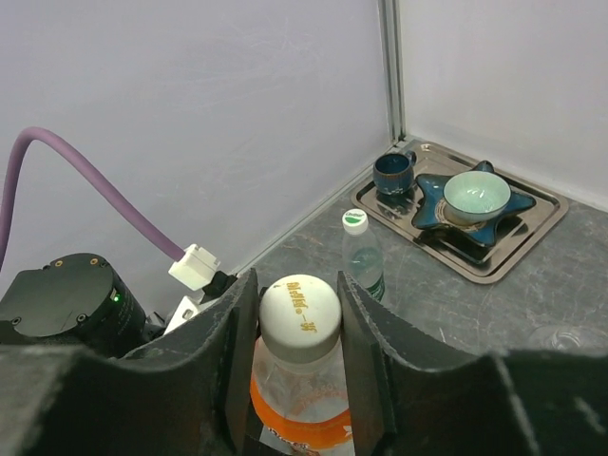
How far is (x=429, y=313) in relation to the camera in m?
0.608

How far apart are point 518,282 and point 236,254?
21.41 inches

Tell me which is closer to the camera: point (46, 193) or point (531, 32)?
point (46, 193)

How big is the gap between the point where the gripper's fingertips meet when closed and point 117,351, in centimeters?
14.8

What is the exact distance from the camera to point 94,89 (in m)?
0.506

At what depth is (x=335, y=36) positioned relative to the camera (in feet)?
2.358

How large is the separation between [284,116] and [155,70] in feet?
0.853

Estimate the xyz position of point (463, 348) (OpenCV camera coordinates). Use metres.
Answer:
(0.243, 0.180, 0.558)

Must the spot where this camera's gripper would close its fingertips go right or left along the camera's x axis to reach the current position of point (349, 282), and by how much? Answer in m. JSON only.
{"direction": "right", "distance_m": 0.018}

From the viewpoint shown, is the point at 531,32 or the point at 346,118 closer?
the point at 531,32

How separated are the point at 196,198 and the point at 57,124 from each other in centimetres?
24.8

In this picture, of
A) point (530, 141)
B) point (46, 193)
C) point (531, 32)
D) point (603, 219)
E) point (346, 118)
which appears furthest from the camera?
point (346, 118)

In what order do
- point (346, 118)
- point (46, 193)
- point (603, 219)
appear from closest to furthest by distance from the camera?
point (46, 193)
point (603, 219)
point (346, 118)

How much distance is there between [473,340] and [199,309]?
0.503m

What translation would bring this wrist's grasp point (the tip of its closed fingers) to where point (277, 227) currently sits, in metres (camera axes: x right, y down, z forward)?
(-0.054, -0.024, 0.709)

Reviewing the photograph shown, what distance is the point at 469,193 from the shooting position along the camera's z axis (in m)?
0.689

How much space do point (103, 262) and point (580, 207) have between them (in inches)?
30.45

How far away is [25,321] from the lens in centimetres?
20.4

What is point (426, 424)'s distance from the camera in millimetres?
54

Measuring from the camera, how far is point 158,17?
0.514 metres

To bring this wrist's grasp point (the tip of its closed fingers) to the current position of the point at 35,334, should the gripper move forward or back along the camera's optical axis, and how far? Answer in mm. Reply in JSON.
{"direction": "forward", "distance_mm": 51}

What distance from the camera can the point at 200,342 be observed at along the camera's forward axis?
81mm

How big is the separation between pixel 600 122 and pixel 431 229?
31.7 cm

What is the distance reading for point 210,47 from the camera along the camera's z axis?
0.578 m

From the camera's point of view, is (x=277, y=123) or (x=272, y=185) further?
(x=272, y=185)

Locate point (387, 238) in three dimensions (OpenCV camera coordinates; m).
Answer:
(0.167, 0.020, 0.731)

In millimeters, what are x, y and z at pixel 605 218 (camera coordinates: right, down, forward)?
(531, -17, 644)
